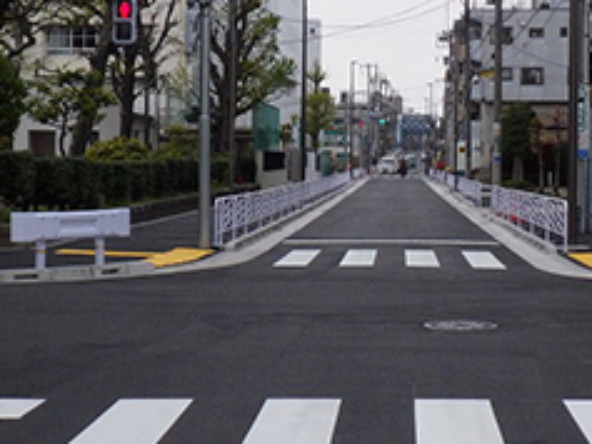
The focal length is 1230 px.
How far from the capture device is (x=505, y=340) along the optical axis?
11.9 metres

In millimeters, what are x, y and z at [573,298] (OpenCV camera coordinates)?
(3575, 981, 15658)

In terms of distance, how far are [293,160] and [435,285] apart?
57426mm

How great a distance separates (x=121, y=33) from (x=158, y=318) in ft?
26.1

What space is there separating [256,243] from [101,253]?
22.7ft

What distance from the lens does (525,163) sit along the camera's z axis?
71818 millimetres

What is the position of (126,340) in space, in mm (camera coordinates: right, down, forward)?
(-1638, 1148, 12078)

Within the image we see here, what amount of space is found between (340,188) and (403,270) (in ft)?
164

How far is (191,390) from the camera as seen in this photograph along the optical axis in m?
9.40

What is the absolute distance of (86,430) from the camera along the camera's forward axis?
26.3 ft

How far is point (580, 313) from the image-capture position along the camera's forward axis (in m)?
14.1

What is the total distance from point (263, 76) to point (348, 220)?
2228 centimetres

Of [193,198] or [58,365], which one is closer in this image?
[58,365]

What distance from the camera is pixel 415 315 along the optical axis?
1378 cm

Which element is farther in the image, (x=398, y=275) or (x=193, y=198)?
(x=193, y=198)

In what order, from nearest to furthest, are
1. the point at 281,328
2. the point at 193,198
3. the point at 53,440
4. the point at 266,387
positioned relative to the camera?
the point at 53,440
the point at 266,387
the point at 281,328
the point at 193,198

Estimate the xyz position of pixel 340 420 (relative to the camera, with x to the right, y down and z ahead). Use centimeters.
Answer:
(31, 132, 821)

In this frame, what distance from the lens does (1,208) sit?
2730cm

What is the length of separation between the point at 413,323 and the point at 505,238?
50.3 feet

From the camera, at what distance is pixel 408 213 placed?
4055 cm

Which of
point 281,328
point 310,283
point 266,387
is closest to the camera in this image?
point 266,387

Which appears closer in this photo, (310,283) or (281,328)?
(281,328)

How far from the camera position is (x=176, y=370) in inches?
406
